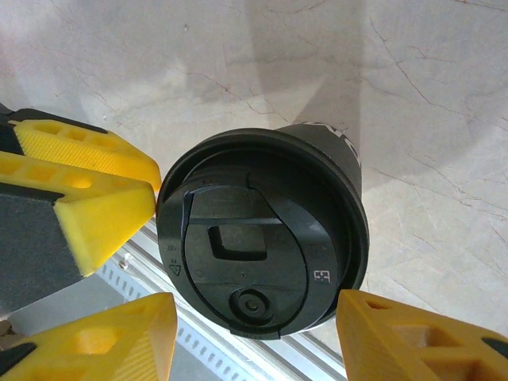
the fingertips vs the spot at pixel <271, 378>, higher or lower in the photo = higher
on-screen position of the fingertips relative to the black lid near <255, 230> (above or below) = below
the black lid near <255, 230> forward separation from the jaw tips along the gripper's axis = 22 millimetres
